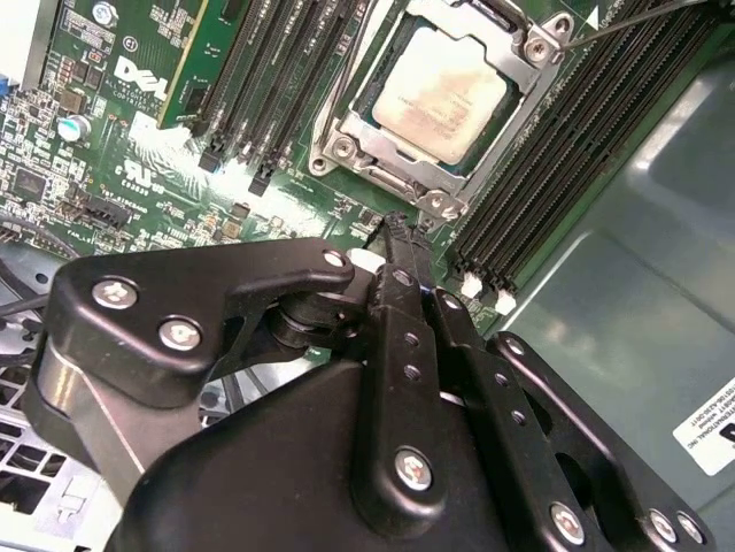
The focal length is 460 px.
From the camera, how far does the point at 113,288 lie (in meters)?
0.070

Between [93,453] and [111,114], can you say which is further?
[111,114]

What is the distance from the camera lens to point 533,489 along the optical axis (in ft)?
0.223

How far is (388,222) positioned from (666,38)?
13.4cm

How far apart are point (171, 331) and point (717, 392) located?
0.150 meters

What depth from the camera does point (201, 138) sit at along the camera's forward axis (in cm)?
18.4

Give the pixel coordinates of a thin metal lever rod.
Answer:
(620, 29)

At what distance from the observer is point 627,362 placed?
163 mm

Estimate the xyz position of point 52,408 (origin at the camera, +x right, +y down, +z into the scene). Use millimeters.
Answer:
(-50, 22, 72)

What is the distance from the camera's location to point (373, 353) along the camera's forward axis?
3.42 inches

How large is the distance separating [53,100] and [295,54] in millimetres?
96

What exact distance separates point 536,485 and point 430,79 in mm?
149

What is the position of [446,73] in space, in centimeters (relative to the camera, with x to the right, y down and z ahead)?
(3.1, -7.6, 17.3)

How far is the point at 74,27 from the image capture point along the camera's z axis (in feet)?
0.536

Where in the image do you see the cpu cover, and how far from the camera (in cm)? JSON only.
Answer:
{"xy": [355, 144], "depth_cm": 18.5}

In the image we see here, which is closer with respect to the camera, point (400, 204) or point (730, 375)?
point (730, 375)

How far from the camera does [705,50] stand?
0.182 m

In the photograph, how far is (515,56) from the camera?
173 mm

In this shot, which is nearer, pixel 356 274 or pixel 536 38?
pixel 356 274
